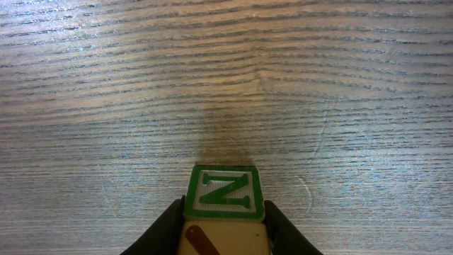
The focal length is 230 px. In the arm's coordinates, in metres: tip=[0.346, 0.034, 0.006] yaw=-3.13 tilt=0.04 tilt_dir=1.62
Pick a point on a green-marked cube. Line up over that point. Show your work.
Green-marked cube: pixel (224, 198)
Going straight down, the gripper lands at: (223, 183)
Error right in the picture ≈ 0.000 m
Error up in the picture ≈ 0.013 m (measured parallel to the ground, though from here the point appears below the landing spot)
Picture right, in the arm's axes = (cos(yaw), sin(yaw)) = (cos(-3.13), sin(-3.13)) = (-1.000, -0.012)
Picture up, in the arm's axes = (-sin(yaw), cos(yaw)) = (0.012, -1.000)
Move = error right × picture right + error up × picture up = 0.000 × (-1.000, -0.012) + 0.013 × (0.012, -1.000) = (0.000, -0.013) m
Target = tip + move = (0.346, 0.034) + (0.000, -0.013) = (0.346, 0.021) m
Distance to move = √(0.000² + (-0.013)²) = 0.013 m
Lined up before moving (within 0.02 m)? 0.013 < 0.02, so yes
